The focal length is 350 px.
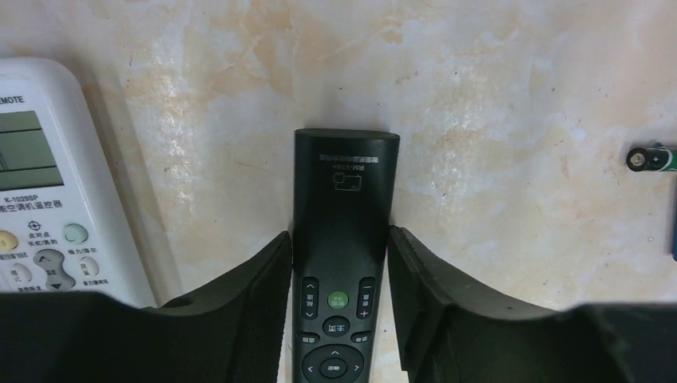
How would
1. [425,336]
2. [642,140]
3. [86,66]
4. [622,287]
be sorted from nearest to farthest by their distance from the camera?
1. [425,336]
2. [86,66]
3. [642,140]
4. [622,287]

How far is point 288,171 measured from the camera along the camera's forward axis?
0.14 metres

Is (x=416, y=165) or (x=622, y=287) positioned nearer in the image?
(x=416, y=165)

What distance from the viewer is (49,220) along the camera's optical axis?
120 mm

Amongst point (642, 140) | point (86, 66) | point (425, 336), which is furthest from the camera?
point (642, 140)

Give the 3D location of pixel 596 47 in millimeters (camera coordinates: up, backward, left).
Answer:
(55, -130, -96)

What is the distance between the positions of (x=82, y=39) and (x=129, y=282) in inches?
3.56

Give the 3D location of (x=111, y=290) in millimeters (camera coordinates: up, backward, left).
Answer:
(-39, -133, 90)

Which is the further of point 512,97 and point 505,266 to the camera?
point 505,266

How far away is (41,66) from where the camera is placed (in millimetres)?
107

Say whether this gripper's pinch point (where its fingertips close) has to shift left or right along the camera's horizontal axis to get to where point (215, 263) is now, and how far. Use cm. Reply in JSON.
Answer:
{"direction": "left", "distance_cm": 5.8}

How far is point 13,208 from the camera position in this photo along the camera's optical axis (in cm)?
11.7

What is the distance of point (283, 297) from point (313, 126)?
0.07 metres

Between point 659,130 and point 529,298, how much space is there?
93 millimetres

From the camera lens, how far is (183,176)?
13.9 centimetres

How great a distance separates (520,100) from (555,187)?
0.04m

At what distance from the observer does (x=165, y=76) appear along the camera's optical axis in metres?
0.12

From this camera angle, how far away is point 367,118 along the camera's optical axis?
0.14 m

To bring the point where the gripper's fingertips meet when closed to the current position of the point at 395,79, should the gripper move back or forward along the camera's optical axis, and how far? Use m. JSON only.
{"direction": "back", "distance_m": 0.019}

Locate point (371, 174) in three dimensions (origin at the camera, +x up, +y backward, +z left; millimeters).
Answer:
(6, -127, -10)

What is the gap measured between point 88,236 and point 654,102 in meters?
0.23

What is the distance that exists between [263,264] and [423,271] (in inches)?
1.86

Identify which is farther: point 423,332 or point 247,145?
point 247,145

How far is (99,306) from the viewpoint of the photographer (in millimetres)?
34

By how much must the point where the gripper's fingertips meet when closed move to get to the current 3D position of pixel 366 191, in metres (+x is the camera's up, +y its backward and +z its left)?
(0.019, 0.020, -0.008)

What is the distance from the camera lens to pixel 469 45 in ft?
0.42

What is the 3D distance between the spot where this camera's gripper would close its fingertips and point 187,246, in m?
0.07
